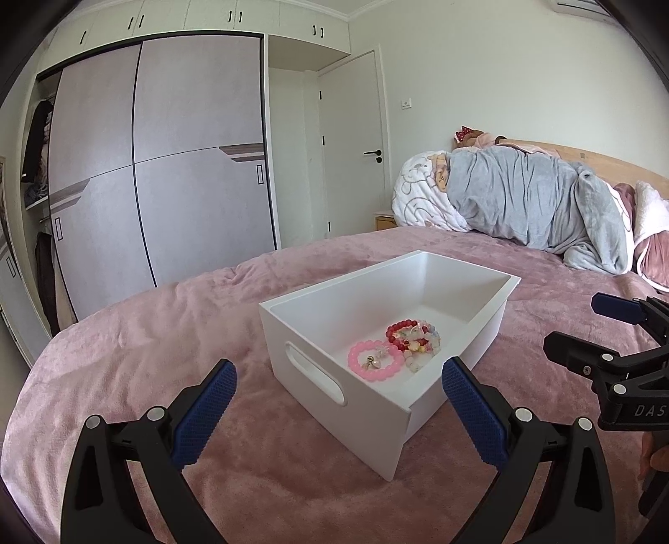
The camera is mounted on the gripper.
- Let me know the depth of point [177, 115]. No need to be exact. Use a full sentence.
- The estimated depth of point [177, 115] from the camera is 1105 mm.
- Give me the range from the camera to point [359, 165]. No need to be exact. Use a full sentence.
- Along the camera's viewing axis, point [359, 165] is 2163 mm out.
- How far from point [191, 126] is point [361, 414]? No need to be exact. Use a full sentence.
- A straight line from point [361, 414] to point [191, 126] would be 1788 mm long.
